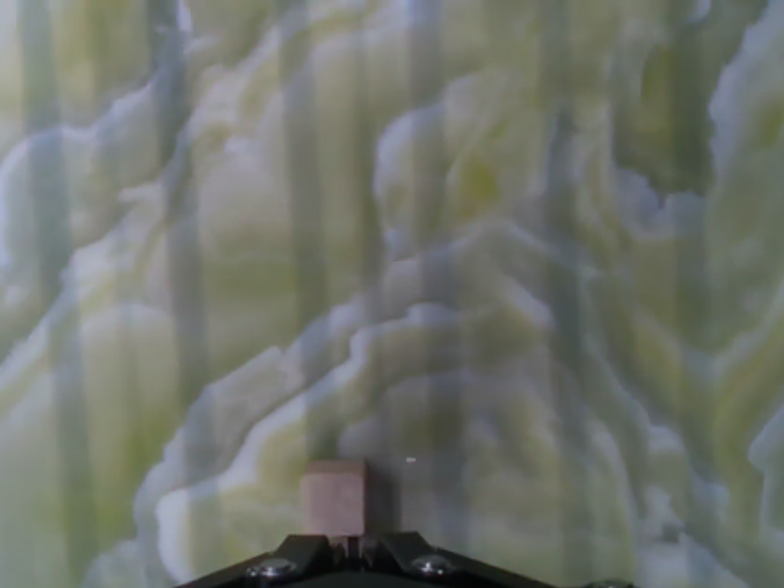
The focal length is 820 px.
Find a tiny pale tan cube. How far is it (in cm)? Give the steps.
Pixel: (334, 478)
Opposite edges: (302, 499), (363, 499)
Apparent span = 363 − 302 = 61 px
True span ≈ 1.9 cm
Depth = focal length × true span ÷ apparent span = 820 × 1.9 ÷ 61 = 25.5 cm
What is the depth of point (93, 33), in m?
0.253
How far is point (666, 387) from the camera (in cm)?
26.1
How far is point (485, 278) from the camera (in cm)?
25.8
